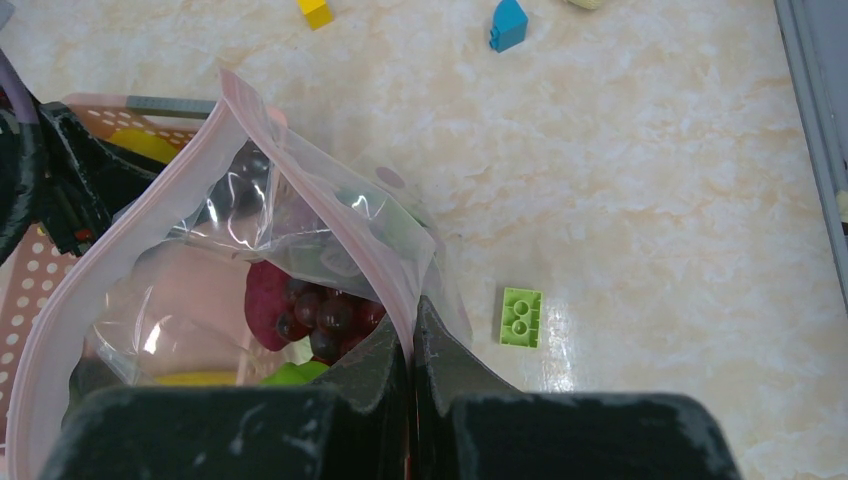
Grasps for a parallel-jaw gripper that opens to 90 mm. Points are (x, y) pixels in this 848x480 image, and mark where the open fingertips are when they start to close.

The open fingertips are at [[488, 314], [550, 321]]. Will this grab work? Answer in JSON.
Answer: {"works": true}

